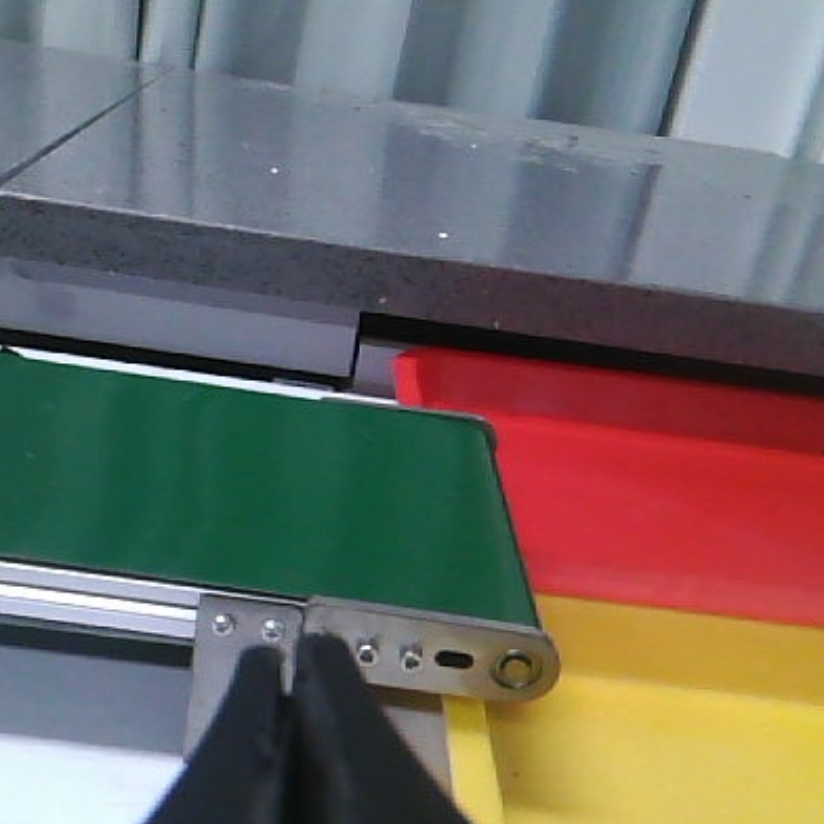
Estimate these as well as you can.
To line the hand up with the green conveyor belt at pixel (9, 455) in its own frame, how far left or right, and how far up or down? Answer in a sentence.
In the gripper frame, pointing the fingers straight at the green conveyor belt at pixel (9, 455) calls for a shift of 0.106 m left and 0.067 m down.
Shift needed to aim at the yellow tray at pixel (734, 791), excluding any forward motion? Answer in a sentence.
The lateral and vertical move bringing the gripper in line with the yellow tray at pixel (734, 791) is 0.153 m right and 0.172 m down.
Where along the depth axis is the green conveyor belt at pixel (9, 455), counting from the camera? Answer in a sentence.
The camera sees the green conveyor belt at pixel (9, 455) at a depth of 0.379 m.
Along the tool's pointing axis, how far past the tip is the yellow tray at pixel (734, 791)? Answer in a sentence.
The forward offset of the yellow tray at pixel (734, 791) from the gripper's fingertips along the gripper's axis is 0.202 m.
